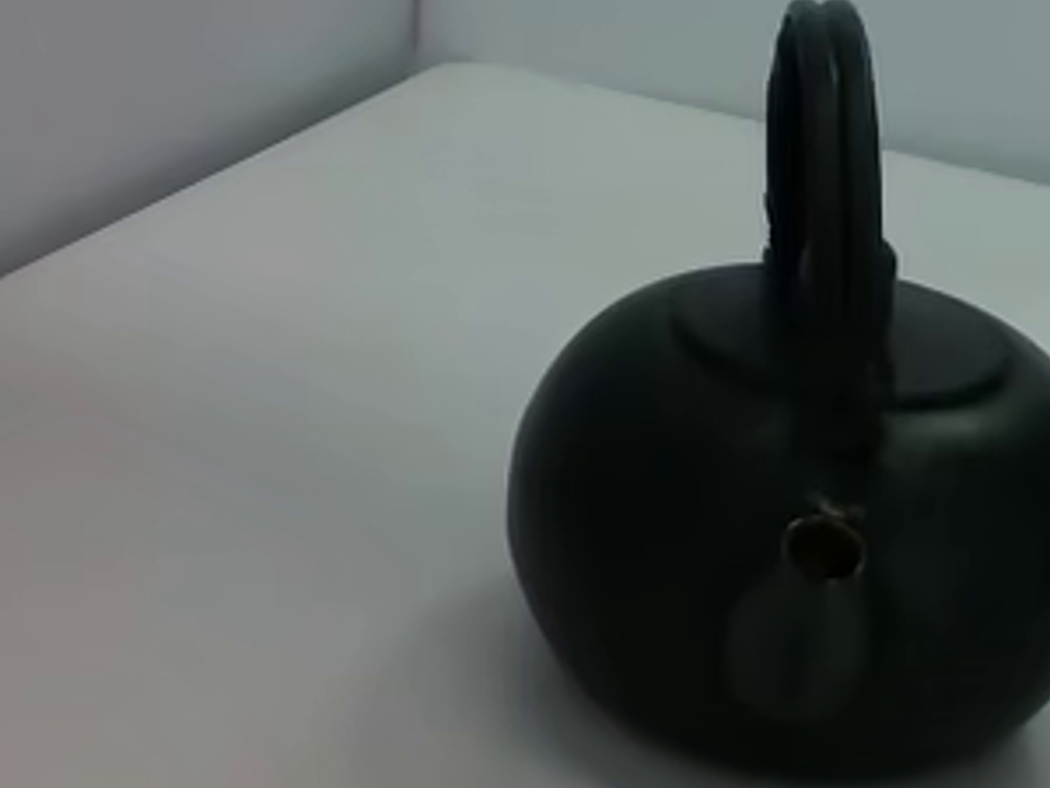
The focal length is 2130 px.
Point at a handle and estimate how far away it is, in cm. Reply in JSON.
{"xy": [831, 267], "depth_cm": 40.4}
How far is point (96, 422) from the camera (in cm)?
56.6
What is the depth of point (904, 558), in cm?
40.0
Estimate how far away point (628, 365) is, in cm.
43.7
